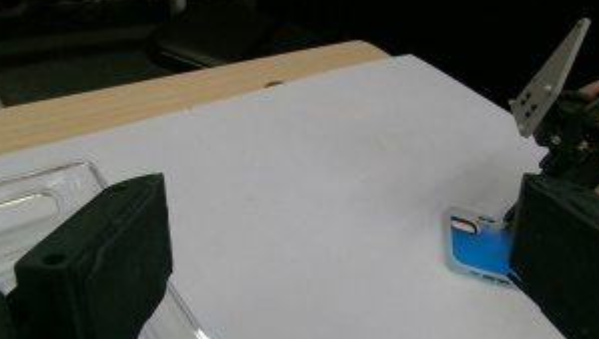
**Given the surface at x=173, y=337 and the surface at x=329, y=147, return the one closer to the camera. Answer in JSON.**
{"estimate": "surface at x=173, y=337"}

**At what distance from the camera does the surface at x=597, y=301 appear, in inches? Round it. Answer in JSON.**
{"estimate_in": 3}

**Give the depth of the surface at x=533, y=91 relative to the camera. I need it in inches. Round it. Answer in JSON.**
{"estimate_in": 13}

